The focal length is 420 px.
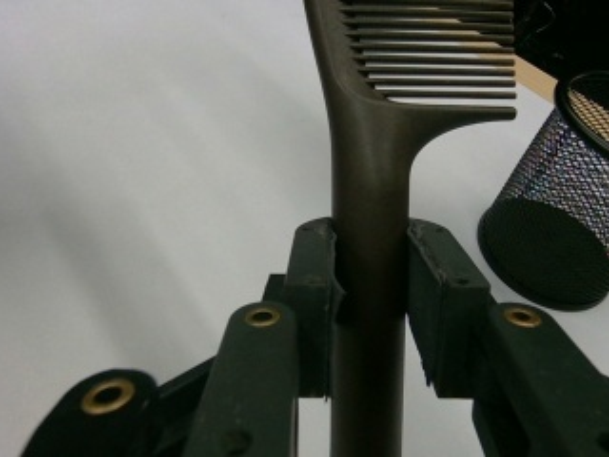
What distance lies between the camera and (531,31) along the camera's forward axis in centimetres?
164.6

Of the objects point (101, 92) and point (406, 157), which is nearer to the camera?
point (406, 157)

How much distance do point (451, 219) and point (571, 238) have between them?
0.076 m

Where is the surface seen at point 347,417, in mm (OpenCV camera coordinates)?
(9, 40, 87)

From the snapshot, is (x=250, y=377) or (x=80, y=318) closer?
(x=250, y=377)

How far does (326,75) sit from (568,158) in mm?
142

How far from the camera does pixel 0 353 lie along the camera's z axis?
7.07 inches

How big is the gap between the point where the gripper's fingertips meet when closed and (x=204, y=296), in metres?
0.117

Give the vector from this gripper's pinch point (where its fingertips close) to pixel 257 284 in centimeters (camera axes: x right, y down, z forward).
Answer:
(-4.0, 2.2, 10.0)

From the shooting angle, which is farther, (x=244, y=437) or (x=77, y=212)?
(x=77, y=212)

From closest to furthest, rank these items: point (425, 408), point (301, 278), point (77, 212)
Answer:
point (301, 278) < point (425, 408) < point (77, 212)

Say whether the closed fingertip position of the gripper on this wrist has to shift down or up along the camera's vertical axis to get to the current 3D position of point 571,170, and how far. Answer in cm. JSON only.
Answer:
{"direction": "up", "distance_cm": 3.2}

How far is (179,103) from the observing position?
0.988ft

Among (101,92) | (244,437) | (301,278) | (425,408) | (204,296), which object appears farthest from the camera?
(101,92)

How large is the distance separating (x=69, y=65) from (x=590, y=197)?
346 millimetres

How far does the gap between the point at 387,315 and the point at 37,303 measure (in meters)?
0.178

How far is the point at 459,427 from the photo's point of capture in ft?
0.574

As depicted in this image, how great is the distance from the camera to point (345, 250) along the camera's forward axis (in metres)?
0.084

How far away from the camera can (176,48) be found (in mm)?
348

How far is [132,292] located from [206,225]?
5.2 centimetres

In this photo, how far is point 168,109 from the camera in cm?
29.5

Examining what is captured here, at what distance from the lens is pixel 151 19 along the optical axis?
37.2 cm

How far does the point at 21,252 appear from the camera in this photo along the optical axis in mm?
211

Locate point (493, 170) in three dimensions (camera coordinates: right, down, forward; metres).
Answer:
(0.138, -0.042, 0.291)

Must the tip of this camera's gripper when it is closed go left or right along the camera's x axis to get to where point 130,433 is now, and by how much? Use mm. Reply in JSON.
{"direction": "left", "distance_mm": 39}

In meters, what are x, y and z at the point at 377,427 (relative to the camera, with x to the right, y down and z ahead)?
(0.016, 0.042, 0.087)

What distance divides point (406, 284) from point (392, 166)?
0.024 meters
